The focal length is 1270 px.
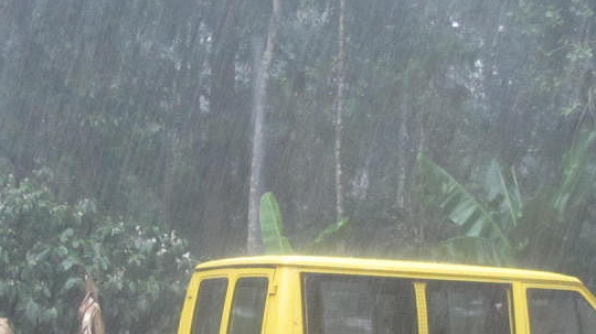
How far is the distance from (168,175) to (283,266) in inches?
567

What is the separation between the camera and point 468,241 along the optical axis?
15.9 m

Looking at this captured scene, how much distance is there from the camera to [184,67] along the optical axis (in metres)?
24.2

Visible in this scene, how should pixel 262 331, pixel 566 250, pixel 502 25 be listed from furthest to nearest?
1. pixel 502 25
2. pixel 566 250
3. pixel 262 331

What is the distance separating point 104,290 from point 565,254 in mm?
6208

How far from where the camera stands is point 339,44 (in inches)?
887

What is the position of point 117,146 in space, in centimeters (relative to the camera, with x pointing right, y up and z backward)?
(-333, 38, -2362)

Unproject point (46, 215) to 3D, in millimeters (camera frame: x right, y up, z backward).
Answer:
(-3449, -672, -17542)

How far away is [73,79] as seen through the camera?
2281 cm

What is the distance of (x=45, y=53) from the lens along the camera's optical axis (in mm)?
22744

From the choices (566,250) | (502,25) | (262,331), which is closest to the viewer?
(262,331)

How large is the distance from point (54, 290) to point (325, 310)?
782 cm

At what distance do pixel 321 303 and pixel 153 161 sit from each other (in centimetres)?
1427

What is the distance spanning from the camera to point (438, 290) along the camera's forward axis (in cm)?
1059

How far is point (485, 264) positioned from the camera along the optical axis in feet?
51.9

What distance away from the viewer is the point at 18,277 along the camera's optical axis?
55.3 feet

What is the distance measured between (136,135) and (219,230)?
2645mm

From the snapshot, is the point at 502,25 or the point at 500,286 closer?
the point at 500,286

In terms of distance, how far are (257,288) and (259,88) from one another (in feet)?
37.2

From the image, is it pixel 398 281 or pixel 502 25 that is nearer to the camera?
pixel 398 281

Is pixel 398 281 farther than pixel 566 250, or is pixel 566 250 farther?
pixel 566 250

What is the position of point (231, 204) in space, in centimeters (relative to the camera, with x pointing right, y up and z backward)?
(-131, -74, -2505)

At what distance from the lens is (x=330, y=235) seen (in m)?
17.0
